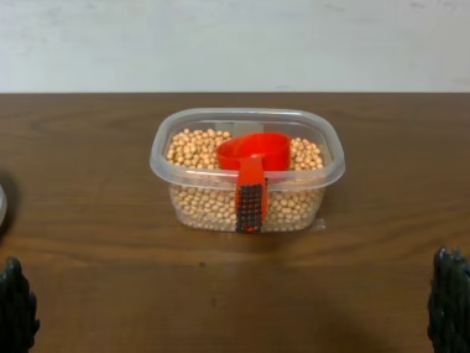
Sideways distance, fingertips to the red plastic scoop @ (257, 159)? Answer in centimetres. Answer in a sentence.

The side offset from the fingertips to the red plastic scoop @ (257, 159) works out to 2.6 cm right.

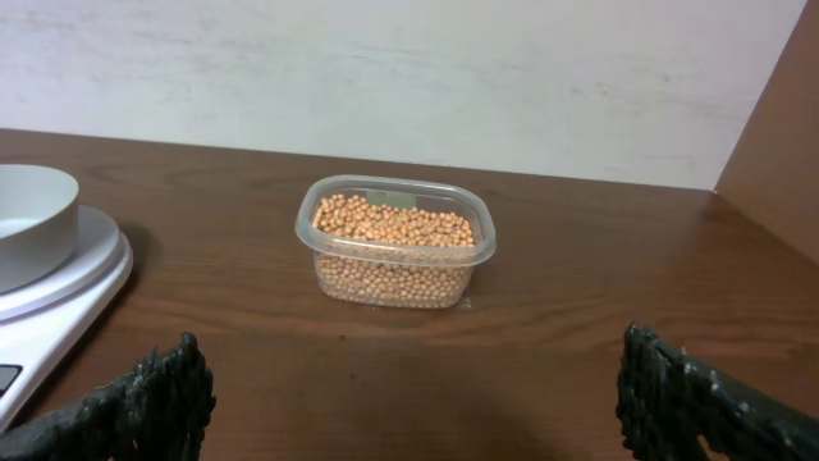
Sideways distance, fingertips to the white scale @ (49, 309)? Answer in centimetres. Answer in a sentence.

The side offset from the fingertips to the white scale @ (49, 309) works out to 24.0 cm left.

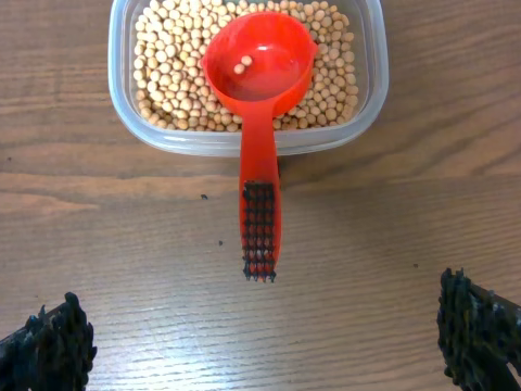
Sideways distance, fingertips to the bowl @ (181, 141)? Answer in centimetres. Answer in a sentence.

The side offset from the fingertips to the bowl @ (181, 141) works out to 3.9 cm left.

